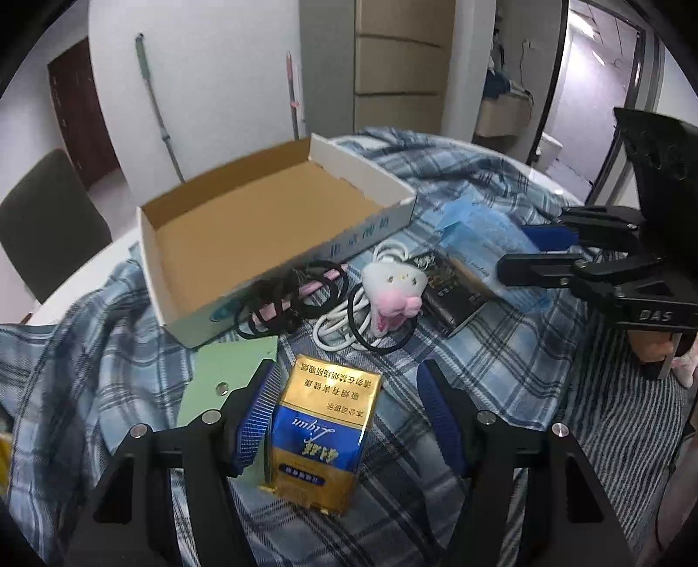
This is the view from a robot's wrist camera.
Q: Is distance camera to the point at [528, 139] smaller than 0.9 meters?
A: No
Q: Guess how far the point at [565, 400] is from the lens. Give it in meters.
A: 0.138 meters
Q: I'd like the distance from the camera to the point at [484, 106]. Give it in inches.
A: 50.2 inches
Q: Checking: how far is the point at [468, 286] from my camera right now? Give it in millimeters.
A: 192 millimeters
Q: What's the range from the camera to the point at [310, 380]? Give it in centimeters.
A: 15.1 centimeters
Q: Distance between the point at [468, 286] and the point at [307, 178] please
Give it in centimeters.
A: 23.6 centimeters
